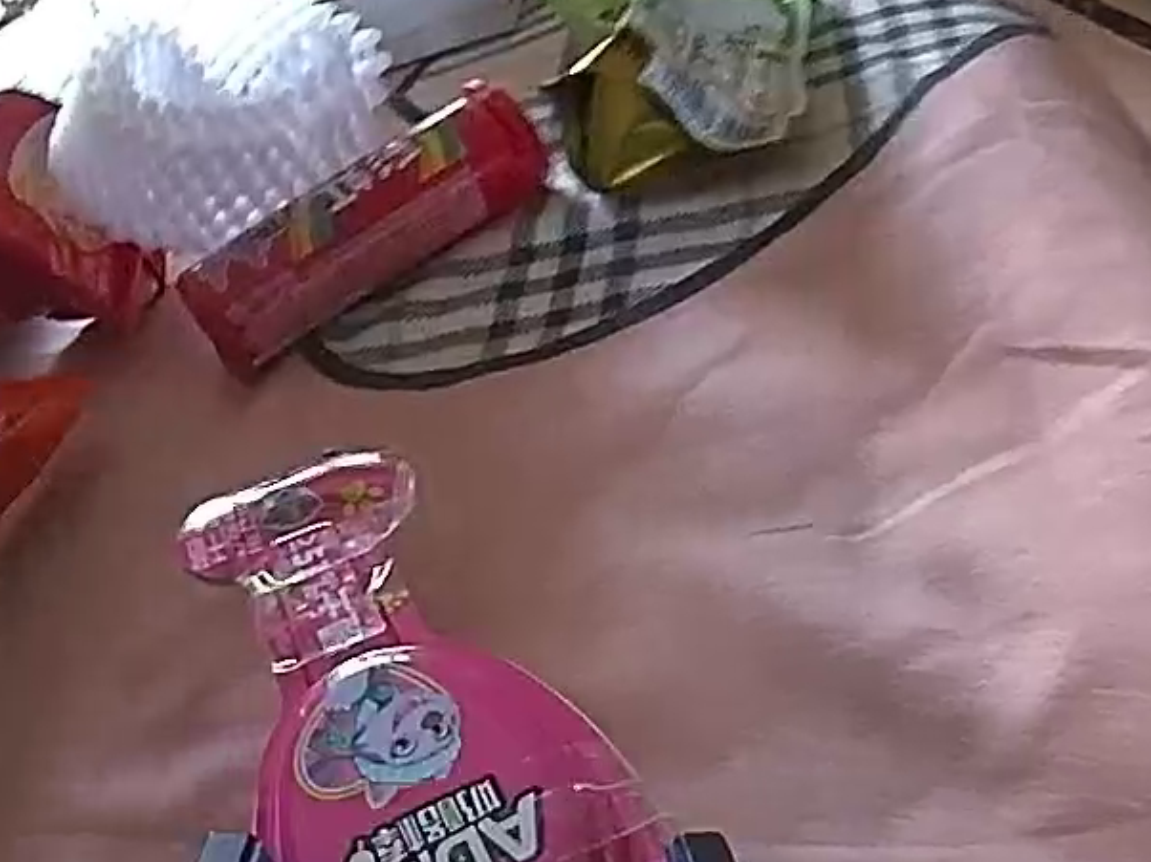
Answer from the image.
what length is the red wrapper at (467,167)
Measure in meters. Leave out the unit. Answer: 0.089
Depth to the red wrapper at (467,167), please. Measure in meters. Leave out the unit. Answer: 0.256
